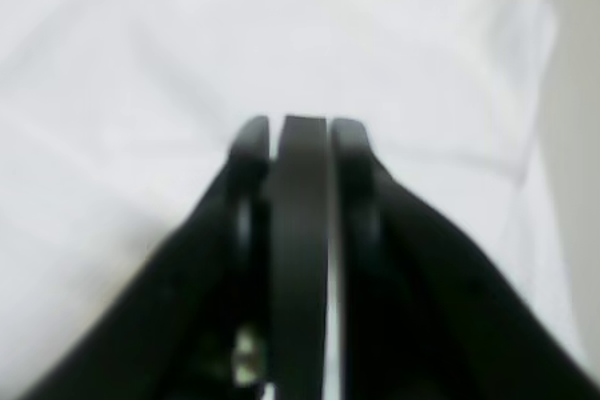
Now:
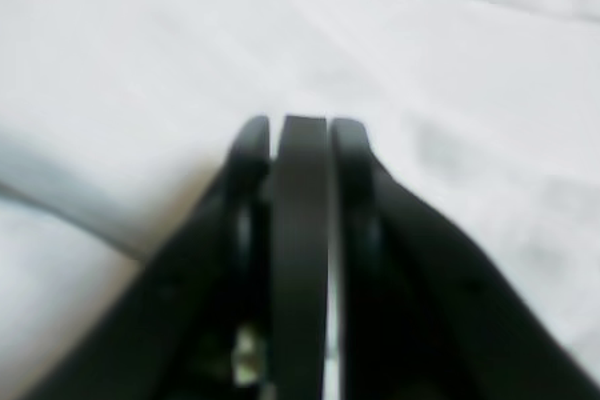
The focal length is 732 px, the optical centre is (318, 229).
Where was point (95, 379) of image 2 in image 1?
on the gripper
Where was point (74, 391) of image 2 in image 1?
on the gripper
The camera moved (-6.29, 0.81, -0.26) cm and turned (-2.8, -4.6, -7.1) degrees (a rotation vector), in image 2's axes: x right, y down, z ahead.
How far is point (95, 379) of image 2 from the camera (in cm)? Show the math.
Match in image 1: it moves with the camera, so can't triangulate
Estimated depth ≈ 7.0 cm
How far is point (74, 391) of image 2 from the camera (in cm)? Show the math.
Match in image 1: it moves with the camera, so can't triangulate
Estimated depth ≈ 6.8 cm
